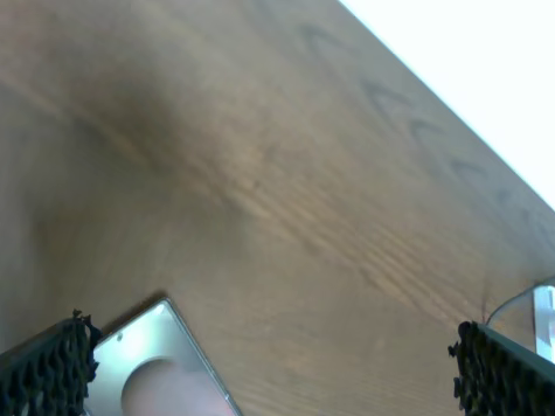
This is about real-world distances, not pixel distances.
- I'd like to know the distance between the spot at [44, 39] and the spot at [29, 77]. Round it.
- Around 3 centimeters
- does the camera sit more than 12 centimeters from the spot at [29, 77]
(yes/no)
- Yes
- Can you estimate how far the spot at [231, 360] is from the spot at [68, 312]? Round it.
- Around 13 centimeters
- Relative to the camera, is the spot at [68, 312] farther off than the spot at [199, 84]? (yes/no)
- No
